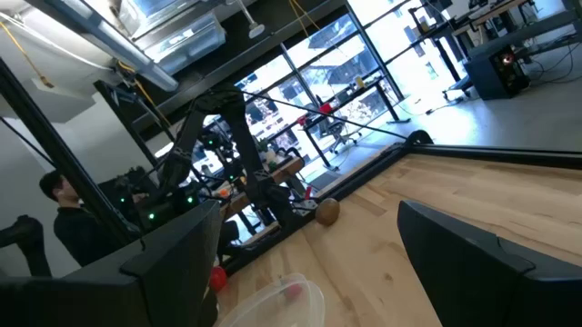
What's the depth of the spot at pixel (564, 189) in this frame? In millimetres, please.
362
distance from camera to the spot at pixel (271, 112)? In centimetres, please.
415.8
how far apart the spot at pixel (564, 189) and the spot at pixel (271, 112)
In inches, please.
154.0
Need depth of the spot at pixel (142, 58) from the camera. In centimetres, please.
288.7
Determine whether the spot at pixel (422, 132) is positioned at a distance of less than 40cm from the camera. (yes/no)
no
